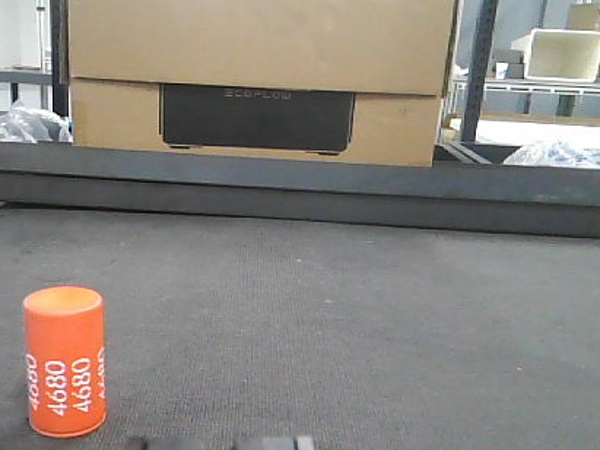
Prompt: Sliding the orange cylinder near 66,380 straight sideways out of the frame, which way is the longer trip, left or right?
Response: Right

Prompt: Suppose the picture is rotated 270 degrees clockwise. Is the orange cylinder near 66,380 then in the bottom or top half?
Response: Bottom

